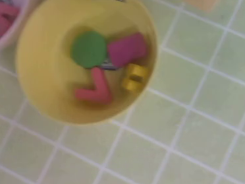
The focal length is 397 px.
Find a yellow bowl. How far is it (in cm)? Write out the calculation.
Pixel: (37, 64)
Opposite edges: (26, 23), (148, 84)
Span in pixels = √((148 - 26)² + (84 - 23)²) = 136 px
Real span ≈ 11.8 cm
Distance = focal length · real span / span in pixels = 397 · 11.8 / 136 = 34.4 cm
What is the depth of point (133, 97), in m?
0.345
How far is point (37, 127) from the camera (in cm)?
38.1
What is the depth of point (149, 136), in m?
0.369
